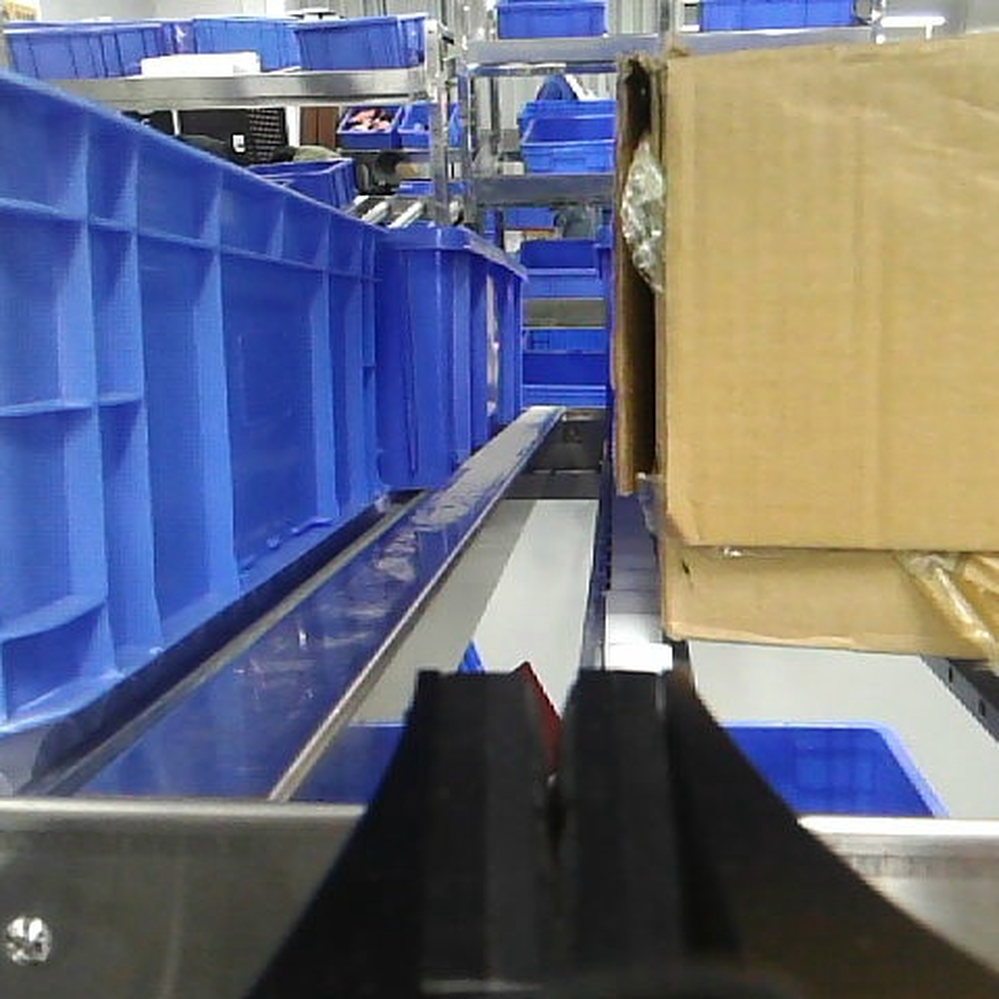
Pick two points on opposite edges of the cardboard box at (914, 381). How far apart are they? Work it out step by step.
Real span ≈ 19.1 cm
Edge pixels: (914, 42), (914, 652)
Span in the image = 652 - 42 = 610 px
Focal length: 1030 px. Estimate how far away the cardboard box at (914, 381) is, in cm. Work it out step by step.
Depth = focal length · real span / span in the image = 1030 · 19.1 / 610 = 32.3 cm
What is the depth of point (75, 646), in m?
0.283
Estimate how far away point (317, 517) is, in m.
0.506
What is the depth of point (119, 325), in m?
0.293
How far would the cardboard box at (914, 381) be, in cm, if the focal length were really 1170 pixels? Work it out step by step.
Depth = focal length · real span / span in the image = 1170 · 19.1 / 610 = 36.6 cm
